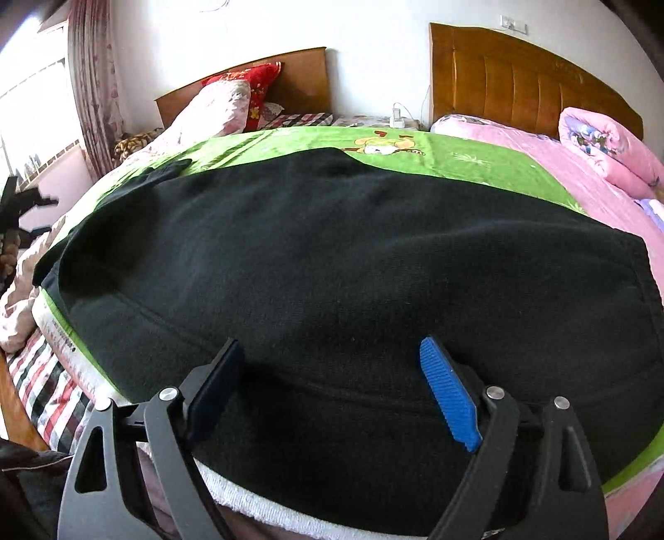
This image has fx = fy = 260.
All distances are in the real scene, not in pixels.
| point (x=320, y=492) → point (x=299, y=161) length | 29 centimeters |
| point (x=320, y=492) range from camera | 8 centimeters |
| point (x=304, y=179) z-depth | 24 centimeters |
